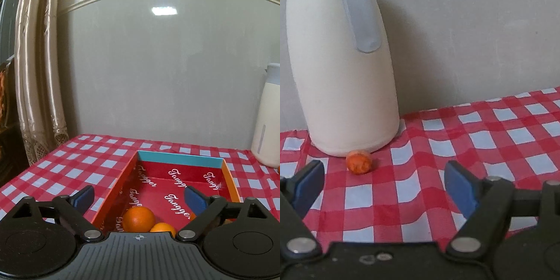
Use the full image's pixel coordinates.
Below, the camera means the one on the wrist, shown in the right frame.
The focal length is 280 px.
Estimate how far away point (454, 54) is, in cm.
45.2
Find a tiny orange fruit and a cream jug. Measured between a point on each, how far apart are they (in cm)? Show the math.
Tiny orange fruit: pixel (359, 163), depth: about 31.1 cm
Cream jug: pixel (347, 70), depth: about 31.0 cm
Difference in the image plane: about 10.5 cm
Depth difference = 31.1 - 31.0 = 0.1 cm
Distance = sqrt(difference in the image plane^2 + depth difference^2) = sqrt(10.5^2 + 0.1^2) = 10.5 cm
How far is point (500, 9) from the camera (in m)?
0.425
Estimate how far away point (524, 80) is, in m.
0.475
